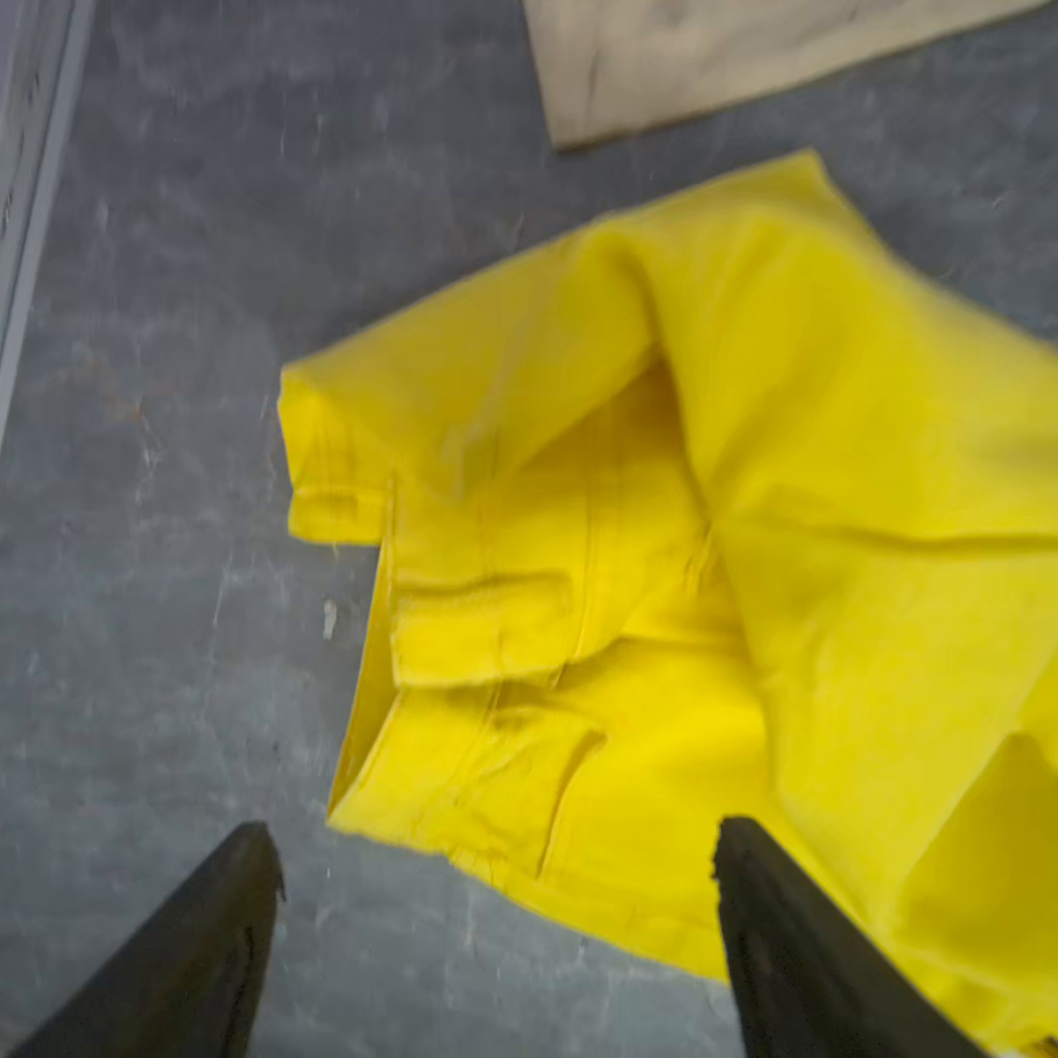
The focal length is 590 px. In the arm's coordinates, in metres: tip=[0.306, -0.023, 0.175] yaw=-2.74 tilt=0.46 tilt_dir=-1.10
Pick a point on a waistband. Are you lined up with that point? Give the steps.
Waistband: at (450, 622)
Going straight down, the gripper lands at: (487, 692)
Gap right in the image: about -0.010 m
Gap up in the image: about 0.022 m
Image right, in the arm's axes = (cos(yaw), sin(yaw)) = (cos(-2.74), sin(-2.74)) = (-0.920, -0.391)
Image up, in the arm's axes = (-sin(yaw), cos(yaw)) = (0.391, -0.920)
Move = gap right * image right + gap up * image up = -0.010 * (-0.920, -0.391) + 0.022 * (0.391, -0.920) = (0.018, -0.016) m
Target = tip + move = (0.306, -0.023) + (0.018, -0.016) = (0.324, -0.039) m
Distance to move = sqrt(0.018^2 + (-0.016)^2) = 0.024 m
Lined up (within 0.02 m)? 0.024 >= 0.02, so no
